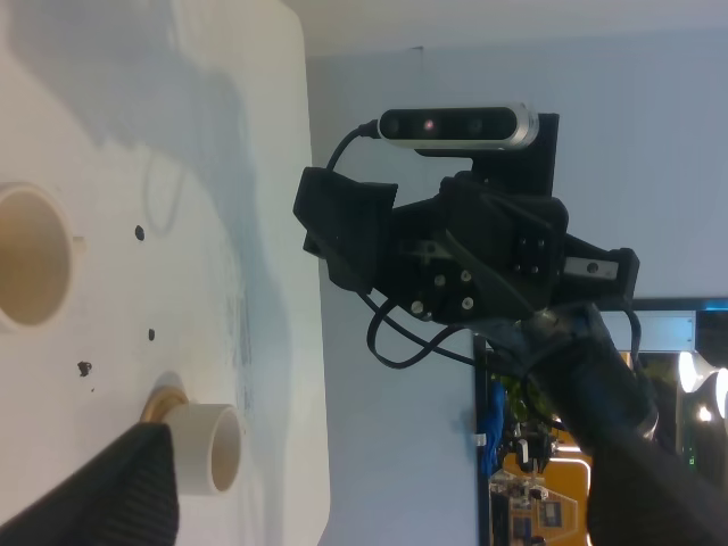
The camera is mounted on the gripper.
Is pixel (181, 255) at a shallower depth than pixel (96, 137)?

no

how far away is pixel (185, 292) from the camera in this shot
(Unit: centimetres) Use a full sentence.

From where the picture was taken, pixel (185, 292) is about 39.1 centimeters away.

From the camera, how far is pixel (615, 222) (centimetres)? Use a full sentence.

The camera is separated from pixel (615, 222) by 92.3 centimeters.

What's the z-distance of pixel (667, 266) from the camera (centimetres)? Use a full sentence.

The range from the camera to pixel (667, 266) is 92.0 centimeters.

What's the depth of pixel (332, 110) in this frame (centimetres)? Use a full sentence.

The distance from the camera to pixel (332, 110) is 95.3 centimeters.

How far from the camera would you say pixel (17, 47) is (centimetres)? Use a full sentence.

The photo places pixel (17, 47) at a depth of 25.7 centimeters.

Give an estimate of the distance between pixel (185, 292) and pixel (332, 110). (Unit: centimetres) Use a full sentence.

The distance of pixel (185, 292) from pixel (332, 110) is about 61.0 centimeters.

